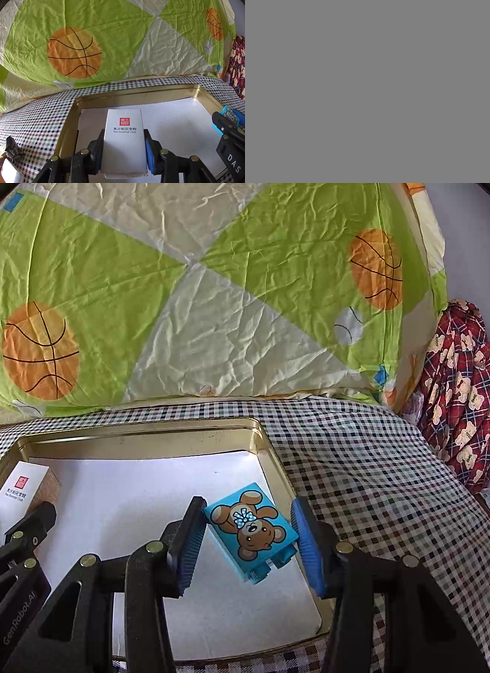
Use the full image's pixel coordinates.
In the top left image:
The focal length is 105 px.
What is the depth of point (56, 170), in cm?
5.2
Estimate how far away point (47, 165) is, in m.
0.054
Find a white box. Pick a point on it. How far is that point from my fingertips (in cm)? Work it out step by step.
Where the fingertips would meet: pixel (124, 132), depth ≈ 13.1 cm
White box: pixel (123, 142), depth ≈ 9.4 cm
Forward = object depth − fingertip depth = 9.4 − 13.1 = -3.7 cm
Right of the fingertips ≈ 0.0 cm
Down from the fingertips ≈ 0.0 cm
Straight-line distance = √(forward² + right² + down²) = √((-3.7)² + 0.0² + 0.0²) = 3.7 cm
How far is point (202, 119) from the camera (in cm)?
17.2
